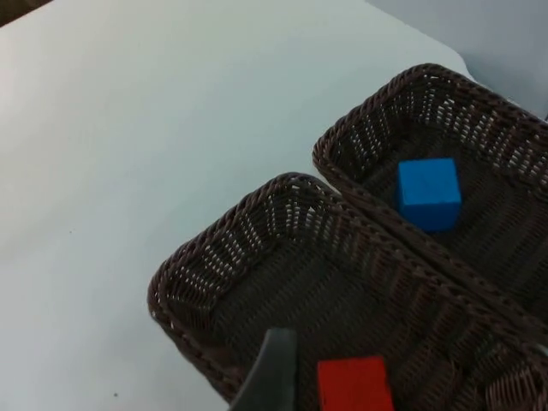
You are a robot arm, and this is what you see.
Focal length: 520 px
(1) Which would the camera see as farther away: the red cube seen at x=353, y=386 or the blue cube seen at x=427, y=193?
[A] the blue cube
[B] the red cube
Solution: [A]
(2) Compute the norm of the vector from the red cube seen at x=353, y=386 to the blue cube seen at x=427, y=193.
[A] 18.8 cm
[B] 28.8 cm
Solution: [A]
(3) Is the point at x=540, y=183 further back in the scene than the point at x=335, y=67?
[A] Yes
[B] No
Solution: [B]
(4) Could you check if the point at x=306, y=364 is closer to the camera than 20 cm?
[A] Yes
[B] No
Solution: [B]
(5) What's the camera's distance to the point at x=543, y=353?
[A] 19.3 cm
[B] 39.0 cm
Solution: [B]
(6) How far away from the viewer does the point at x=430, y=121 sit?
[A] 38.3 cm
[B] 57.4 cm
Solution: [B]
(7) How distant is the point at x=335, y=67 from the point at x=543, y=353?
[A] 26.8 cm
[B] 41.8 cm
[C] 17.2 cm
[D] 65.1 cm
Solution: [B]
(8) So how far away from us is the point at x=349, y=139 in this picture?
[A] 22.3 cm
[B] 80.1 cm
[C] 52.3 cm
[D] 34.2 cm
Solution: [C]
